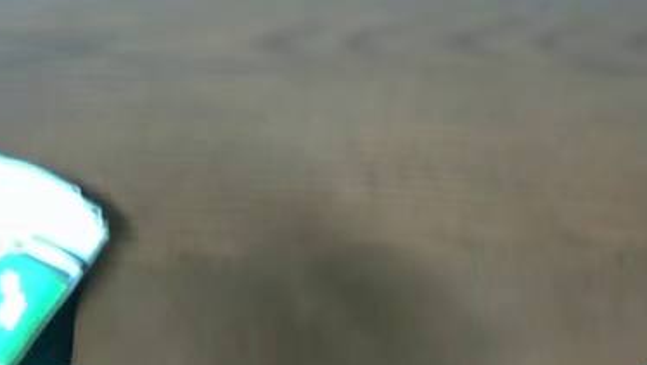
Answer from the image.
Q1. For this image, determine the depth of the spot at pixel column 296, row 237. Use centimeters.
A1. 45

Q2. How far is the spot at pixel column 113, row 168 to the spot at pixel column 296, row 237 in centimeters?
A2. 17

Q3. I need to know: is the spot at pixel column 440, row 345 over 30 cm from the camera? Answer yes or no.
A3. yes

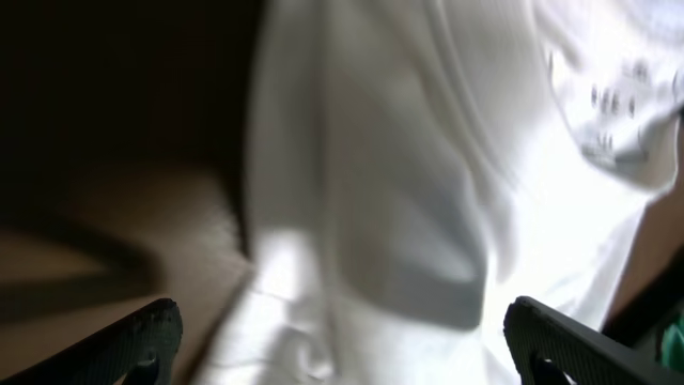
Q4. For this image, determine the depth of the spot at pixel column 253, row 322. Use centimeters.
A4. 12

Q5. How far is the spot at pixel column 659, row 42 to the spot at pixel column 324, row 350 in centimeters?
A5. 21

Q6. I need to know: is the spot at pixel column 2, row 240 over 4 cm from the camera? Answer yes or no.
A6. yes

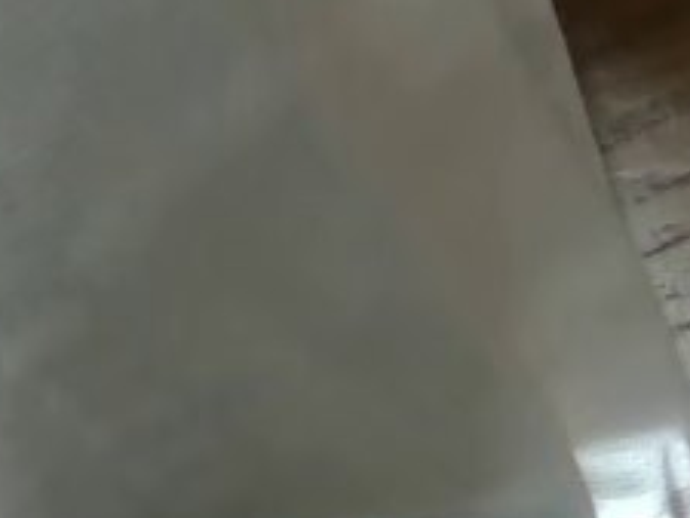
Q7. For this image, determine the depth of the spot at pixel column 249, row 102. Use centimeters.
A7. 7

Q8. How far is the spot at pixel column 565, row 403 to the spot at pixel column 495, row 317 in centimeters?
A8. 1

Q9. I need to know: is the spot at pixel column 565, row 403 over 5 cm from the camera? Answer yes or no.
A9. yes

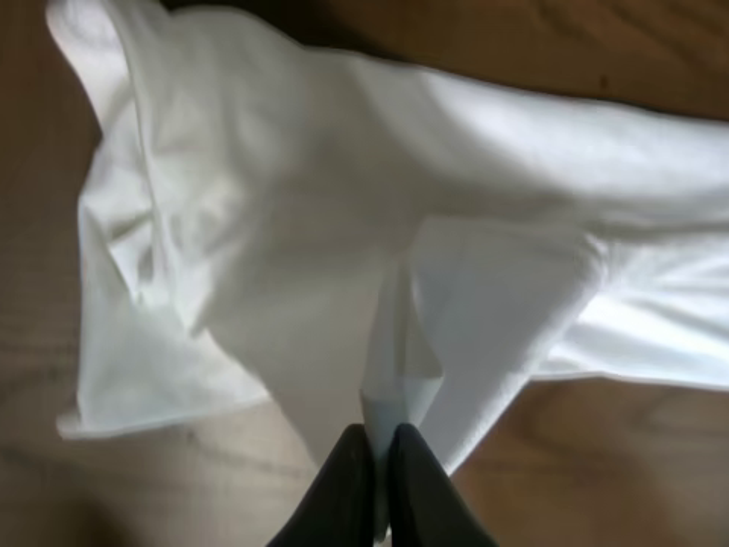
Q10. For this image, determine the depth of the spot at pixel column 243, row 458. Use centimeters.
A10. 27

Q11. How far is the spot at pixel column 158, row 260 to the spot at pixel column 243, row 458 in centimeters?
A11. 12

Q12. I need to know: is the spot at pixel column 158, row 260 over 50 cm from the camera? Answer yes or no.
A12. no

